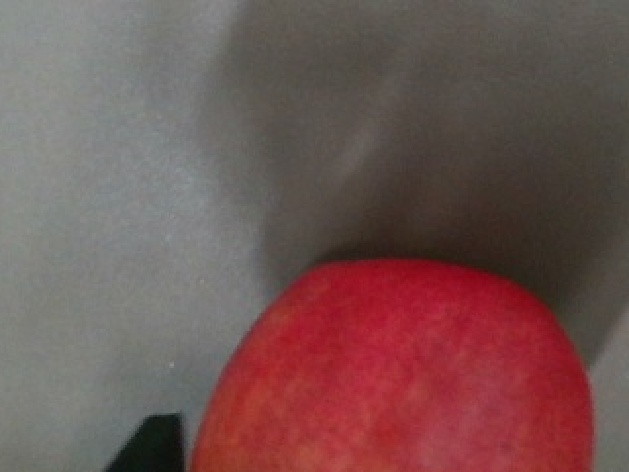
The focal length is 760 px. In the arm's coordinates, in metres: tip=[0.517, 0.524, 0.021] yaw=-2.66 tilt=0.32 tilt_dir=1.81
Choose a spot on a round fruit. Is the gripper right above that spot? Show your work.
Round fruit: pixel (396, 425)
Where the gripper would land: (388, 389)
Gap right in the image ≈ 0.008 m
Gap up in the image ≈ 0.037 m (measured parallel to the ground, though from here the point appears below the landing spot)
Image right, in the arm's axes = (cos(yaw), sin(yaw)) = (cos(-2.66), sin(-2.66)) = (-0.886, -0.463)
Image up, in the arm's axes = (-sin(yaw), cos(yaw)) = (0.463, -0.886)
Move = gap right * image right + gap up * image up = 0.008 * (-0.886, -0.463) + 0.037 * (0.463, -0.886) = (0.010, -0.036) m
Goal = tip + move = (0.517, 0.524) + (0.010, -0.036) = (0.527, 0.488) m
Length of the move = sqrt(0.010^2 + (-0.036)^2) = 0.037 m
Lined up (within 0.02 m)? 0.037 >= 0.02, so no
